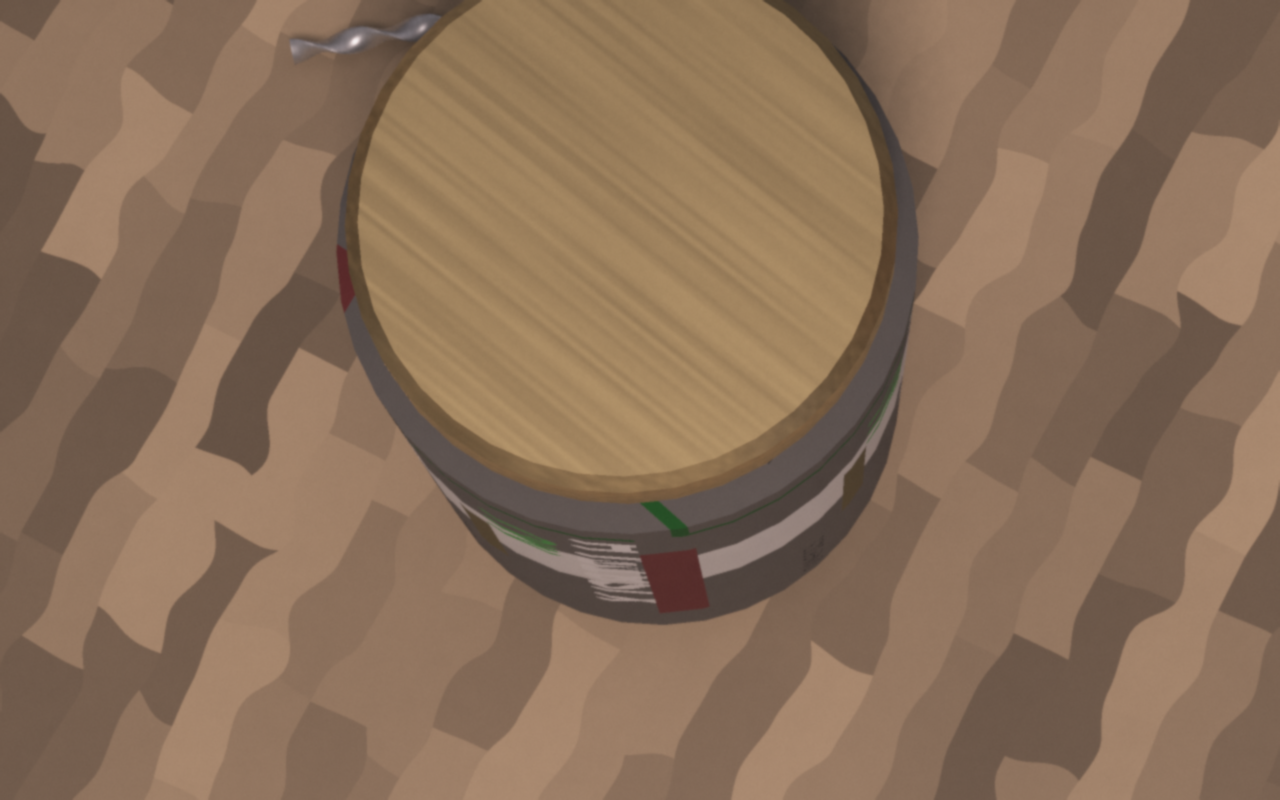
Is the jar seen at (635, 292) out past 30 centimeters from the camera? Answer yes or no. Yes
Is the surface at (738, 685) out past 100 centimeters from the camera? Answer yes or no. No
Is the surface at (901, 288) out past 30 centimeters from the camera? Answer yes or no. Yes
